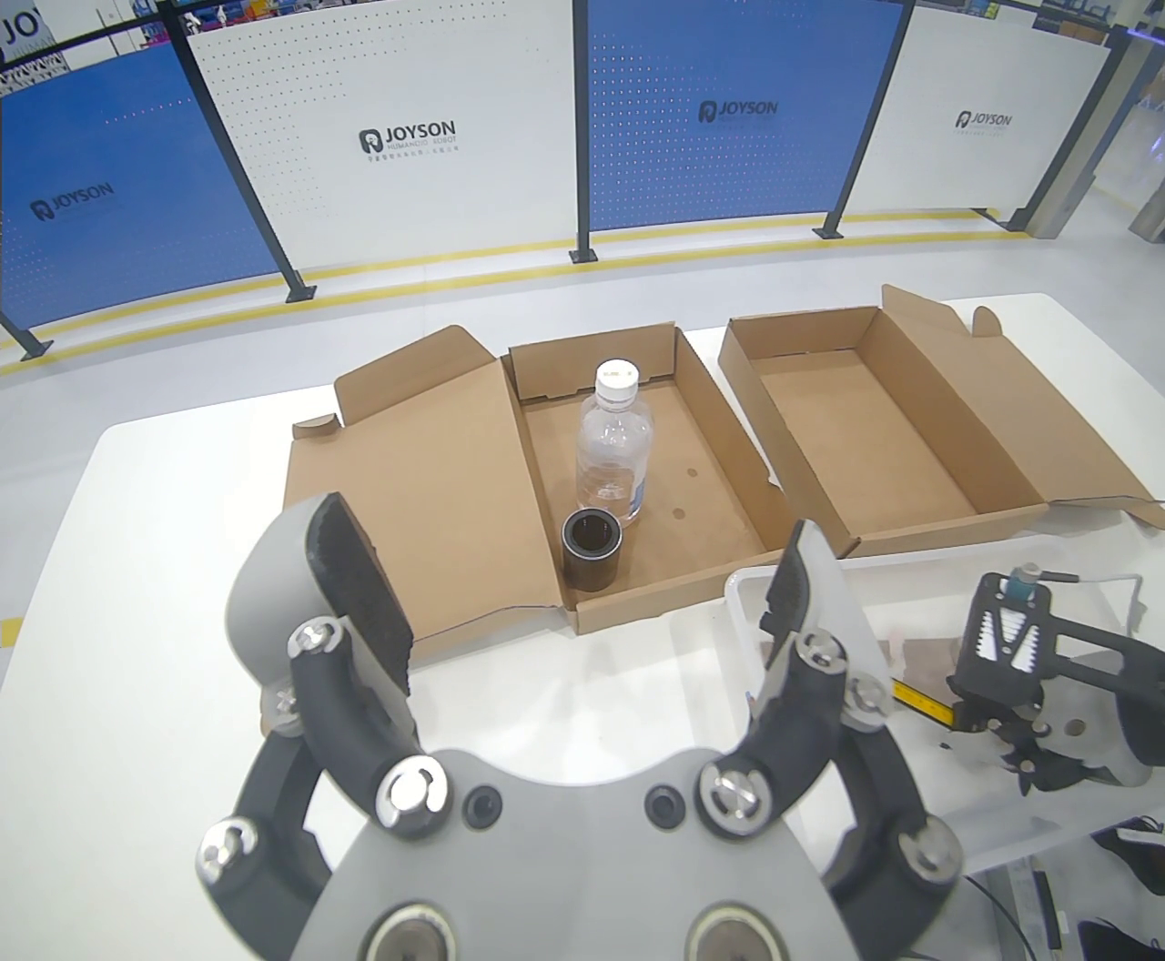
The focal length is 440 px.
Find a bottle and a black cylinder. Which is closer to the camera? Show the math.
Bottle: pixel (616, 429), depth ~ 33.3 cm
Black cylinder: pixel (592, 535), depth ~ 38.2 cm
Depths: 33.3 < 38.2
Closer to the camera: bottle
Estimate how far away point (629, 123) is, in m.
1.91
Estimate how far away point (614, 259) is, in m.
2.29
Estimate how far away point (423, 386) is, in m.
0.51
